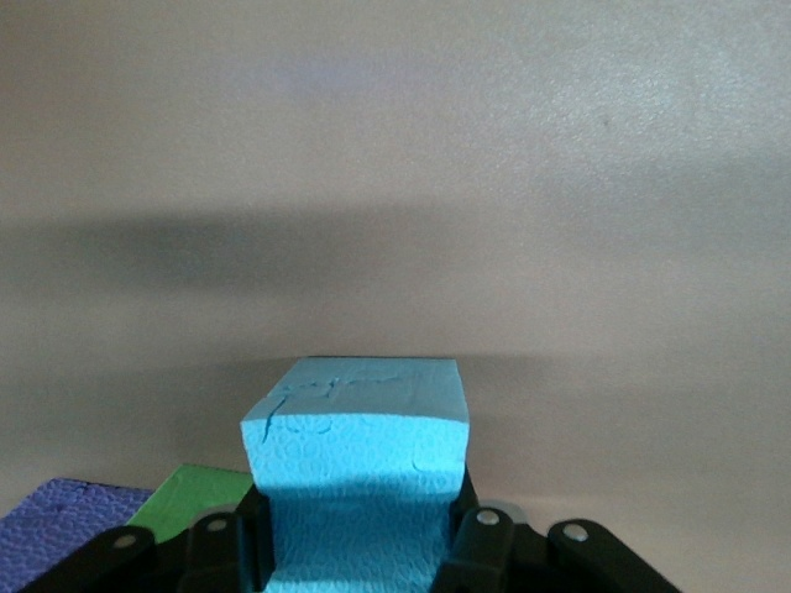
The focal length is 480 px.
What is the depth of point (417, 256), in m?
0.17
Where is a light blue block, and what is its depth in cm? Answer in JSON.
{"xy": [355, 441], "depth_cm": 11.8}
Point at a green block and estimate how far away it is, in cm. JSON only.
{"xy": [195, 488], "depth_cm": 18.7}
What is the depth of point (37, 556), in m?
0.17
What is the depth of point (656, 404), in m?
0.18
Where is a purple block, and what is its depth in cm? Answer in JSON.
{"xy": [67, 512], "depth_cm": 19.2}
